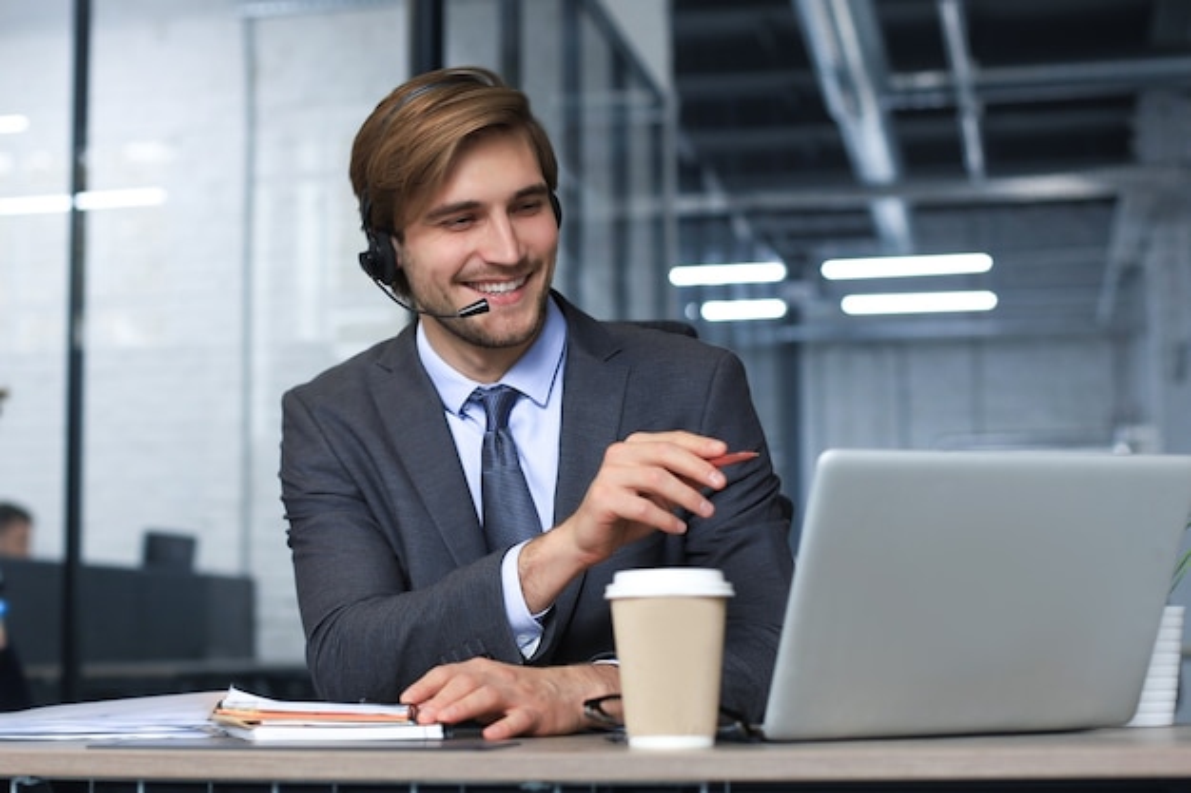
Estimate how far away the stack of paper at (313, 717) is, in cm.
218.8
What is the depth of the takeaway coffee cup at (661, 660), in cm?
200.4
